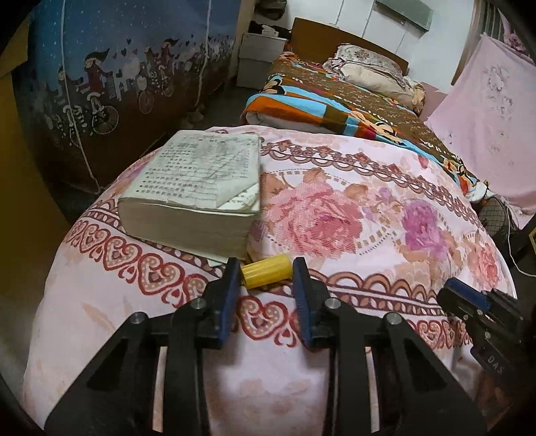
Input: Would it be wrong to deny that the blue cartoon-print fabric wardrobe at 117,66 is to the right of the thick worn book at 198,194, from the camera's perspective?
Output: No.
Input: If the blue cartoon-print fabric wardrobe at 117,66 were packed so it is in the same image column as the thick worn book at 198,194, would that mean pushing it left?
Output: No.
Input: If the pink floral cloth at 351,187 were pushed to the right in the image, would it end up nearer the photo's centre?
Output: No.
